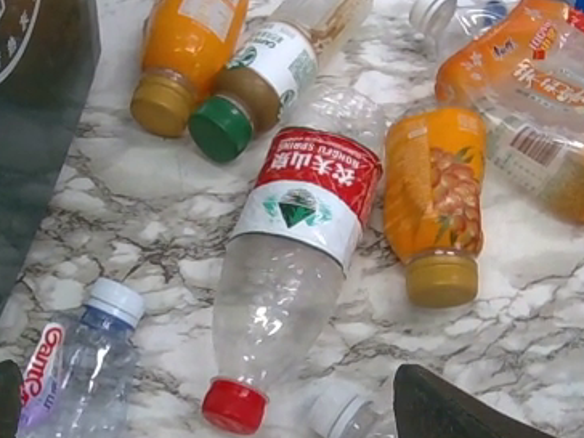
Operator: What is the larger object in real life, the red cap seen at (x=235, y=408) or the small orange bottle seen at (x=194, y=23)?
Robot: small orange bottle
Operator: In this photo, which way must the red cap seen at (x=235, y=408) travel vertically to reach the small orange bottle seen at (x=194, y=23): up or down?
Robot: up
